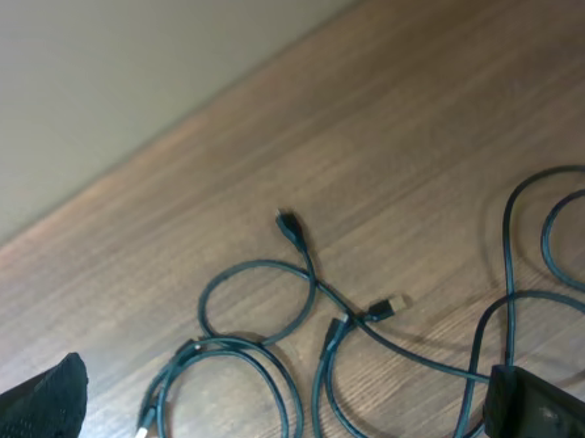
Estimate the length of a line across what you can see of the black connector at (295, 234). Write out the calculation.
Physical size ~ 4.7 cm
Edge pixels: (281, 210), (304, 249)
Size in pixels = sqrt((304 - 281)**2 + (249 - 210)**2) = 45 px
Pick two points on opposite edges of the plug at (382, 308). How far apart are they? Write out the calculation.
Physical size ~ 3.7 cm
Edge pixels: (365, 318), (402, 299)
Size in pixels = sqrt((402 - 365)**2 + (318 - 299)**2) = 42 px
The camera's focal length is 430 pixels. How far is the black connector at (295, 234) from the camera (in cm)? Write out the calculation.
Distance = focal length * physical size / size in pixels = 430 * 4.7 / 45 = 44.9 cm
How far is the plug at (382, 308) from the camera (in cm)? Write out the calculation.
Distance = focal length * physical size / size in pixels = 430 * 3.7 / 42 = 37.9 cm
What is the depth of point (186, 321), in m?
0.42
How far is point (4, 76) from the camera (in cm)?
38.0
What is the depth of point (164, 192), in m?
0.49
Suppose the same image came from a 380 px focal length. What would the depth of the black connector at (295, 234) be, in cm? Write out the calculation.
Distance = focal length * physical size / size in pixels = 380 * 4.7 / 45 = 39.7 cm
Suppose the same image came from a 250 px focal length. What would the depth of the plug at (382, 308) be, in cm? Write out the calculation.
Distance = focal length * physical size / size in pixels = 250 * 3.7 / 42 = 22.0 cm
